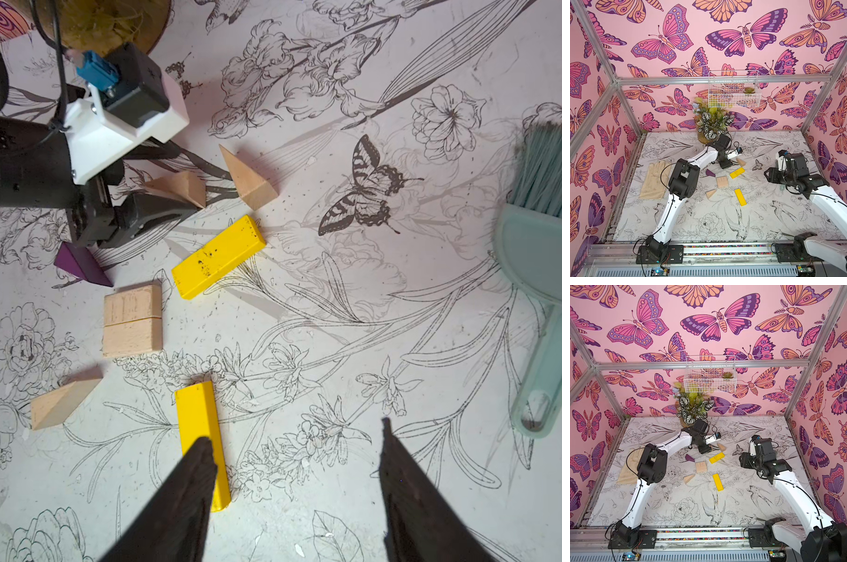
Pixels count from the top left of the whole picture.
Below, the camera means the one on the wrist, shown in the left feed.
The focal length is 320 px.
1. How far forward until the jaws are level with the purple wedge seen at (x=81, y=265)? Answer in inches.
Approximately 9.0 in.
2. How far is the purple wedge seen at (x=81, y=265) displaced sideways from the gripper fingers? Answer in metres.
Left by 0.222 m.
